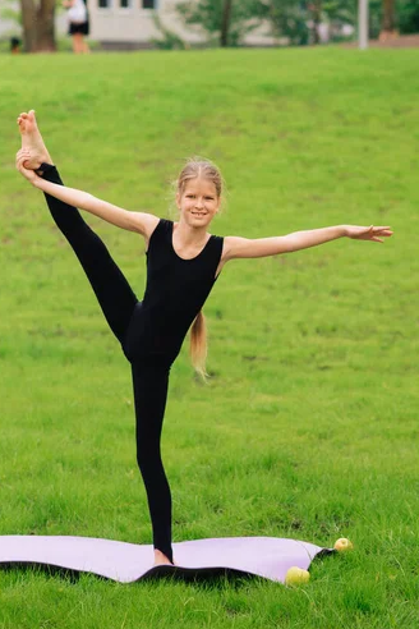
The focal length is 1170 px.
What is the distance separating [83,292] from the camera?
48.2 ft

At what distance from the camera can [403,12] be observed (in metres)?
56.1

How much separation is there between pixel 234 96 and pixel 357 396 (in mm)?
12885

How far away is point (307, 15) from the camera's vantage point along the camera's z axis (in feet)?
200

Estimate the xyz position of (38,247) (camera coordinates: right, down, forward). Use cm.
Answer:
(-243, -95, 1660)

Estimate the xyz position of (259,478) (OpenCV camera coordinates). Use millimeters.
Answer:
(330, 1074, 7645)

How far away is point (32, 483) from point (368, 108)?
15.6 metres

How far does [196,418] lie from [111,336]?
3301mm

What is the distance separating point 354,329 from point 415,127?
29.1ft

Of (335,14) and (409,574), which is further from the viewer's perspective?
(335,14)

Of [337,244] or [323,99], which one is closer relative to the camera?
[337,244]

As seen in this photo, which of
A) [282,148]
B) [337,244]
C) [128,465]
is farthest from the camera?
[282,148]

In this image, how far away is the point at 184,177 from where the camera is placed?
18.8 ft

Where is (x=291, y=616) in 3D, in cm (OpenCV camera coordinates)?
(38, 139, 537)

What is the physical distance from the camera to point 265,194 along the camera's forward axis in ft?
60.0

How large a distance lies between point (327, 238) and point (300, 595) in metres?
1.72

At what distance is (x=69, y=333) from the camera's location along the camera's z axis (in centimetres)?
1288

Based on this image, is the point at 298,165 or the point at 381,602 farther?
the point at 298,165

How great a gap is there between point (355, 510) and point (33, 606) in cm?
229

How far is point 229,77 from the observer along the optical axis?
23333mm

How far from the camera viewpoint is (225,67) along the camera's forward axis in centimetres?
2453

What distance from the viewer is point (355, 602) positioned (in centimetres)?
551

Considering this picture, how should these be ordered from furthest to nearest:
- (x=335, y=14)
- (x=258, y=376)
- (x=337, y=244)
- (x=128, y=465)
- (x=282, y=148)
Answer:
(x=335, y=14), (x=282, y=148), (x=337, y=244), (x=258, y=376), (x=128, y=465)
